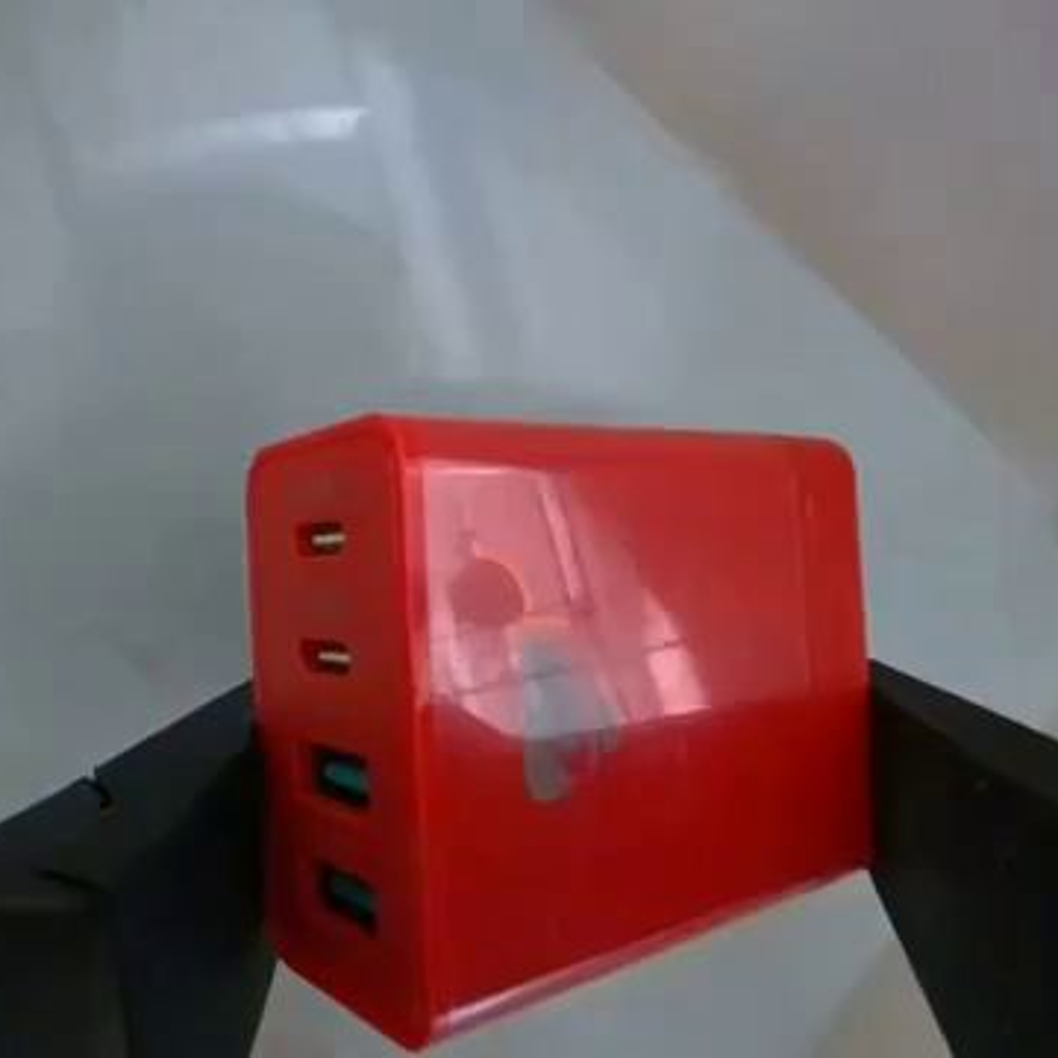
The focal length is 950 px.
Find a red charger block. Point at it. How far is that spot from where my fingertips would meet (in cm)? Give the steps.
Where the fingertips would meet: pixel (573, 695), depth ≈ 10.9 cm
Red charger block: pixel (565, 642), depth ≈ 7.6 cm
Ahead = object depth - fingertip depth = 7.6 - 10.9 = -3.3 cm
Right of the fingertips ≈ -0.4 cm
Down from the fingertips ≈ -1.0 cm
Distance = √(ahead² + right² + down²) = √((-3.3)² + (-0.4)² + (-1.0)²) = 3.5 cm
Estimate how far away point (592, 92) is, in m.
0.117
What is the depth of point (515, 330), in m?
0.120
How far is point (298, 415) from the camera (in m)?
0.116
